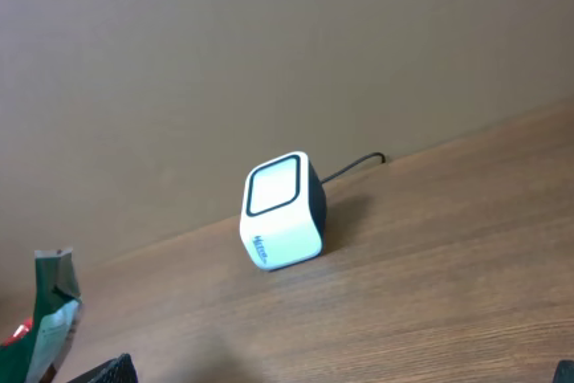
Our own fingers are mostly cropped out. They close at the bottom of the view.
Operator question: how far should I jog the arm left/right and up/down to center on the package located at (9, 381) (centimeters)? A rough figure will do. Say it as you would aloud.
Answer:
left twenty-two centimetres and down fourteen centimetres
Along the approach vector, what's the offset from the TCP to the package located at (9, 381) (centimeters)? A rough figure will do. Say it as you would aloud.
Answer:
fourteen centimetres
